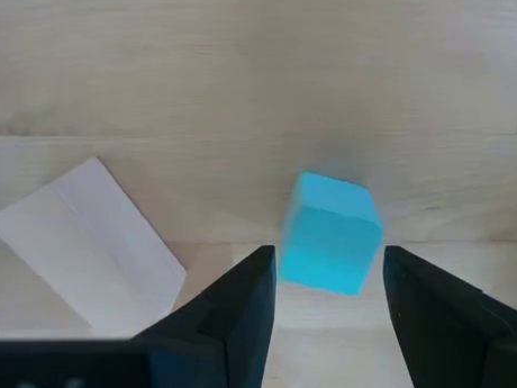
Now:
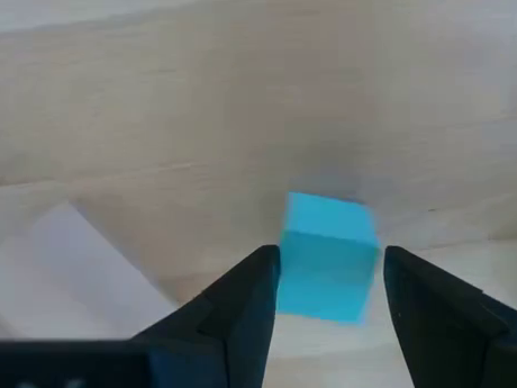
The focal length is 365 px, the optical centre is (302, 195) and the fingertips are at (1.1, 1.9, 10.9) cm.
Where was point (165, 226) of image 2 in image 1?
[184, 192]
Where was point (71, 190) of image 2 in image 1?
[97, 147]
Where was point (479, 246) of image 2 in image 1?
[470, 246]
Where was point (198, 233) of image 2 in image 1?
[213, 202]
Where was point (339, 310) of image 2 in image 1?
[340, 284]
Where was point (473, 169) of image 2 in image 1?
[473, 175]
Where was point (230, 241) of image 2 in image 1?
[242, 211]
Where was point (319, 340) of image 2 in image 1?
[319, 313]
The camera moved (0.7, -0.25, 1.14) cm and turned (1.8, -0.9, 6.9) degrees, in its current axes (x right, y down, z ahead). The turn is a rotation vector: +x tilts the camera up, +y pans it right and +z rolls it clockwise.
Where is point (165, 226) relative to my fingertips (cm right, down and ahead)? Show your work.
In image 1: (184, 192)
Lens distortion: small
With the camera's turn undone = (184, 192) rotated by (-1.8, 0.9, -6.9) degrees = (191, 217)
Shift in x = 191 - 165 = 26 px
Pixels from centre = 191 - 302 = -111 px
Depth = (focal length * move right - pixels from centre * move ahead) / shift = (365 * 0.7 - (-111) * 1.14) / 26 = (255.5 - (-126.54)) / 26 = 382.04 / 26 = 14.7 cm
Right of the camera = (x - centre x) * depth / focal length = (165 - 302) * 14.7 / 365 = -5.5 cm
Down from the camera = (y - centre y) * depth / focal length = (226 - 195) * 14.7 / 365 = 1.2 cm
From the fingertips = (right, down, depth) - fingertips = (-5.5, 1.2, 14.7) - (1.1, 1.9, 10.9) = (-6.6, -0.7, 3.8) cm
Between the fingers? no
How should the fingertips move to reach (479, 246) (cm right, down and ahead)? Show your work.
In image 1: (470, 246)
Lens distortion: small
With the camera's turn undone = (470, 246) rotated by (-1.8, 0.9, -6.9) degrees = (483, 237)
Shift in y = 237 - 246 = -9 px, too small to triangulate
Depth ≈ 14.4 cm
Right of the camera = (x - centre x) * depth / focal length = (479 - 302) * 14.4 / 365 = 7.0 cm
Down from the camera = (y - centre y) * depth / focal length = (246 - 195) * 14.4 / 365 = 2.0 cm
From the fingertips = (right, down, depth) - fingertips = (7.0, 2.0, 14.4) - (1.1, 1.9, 10.9) = (5.9, 0.1, 3.5) cm
Between the fingers? no
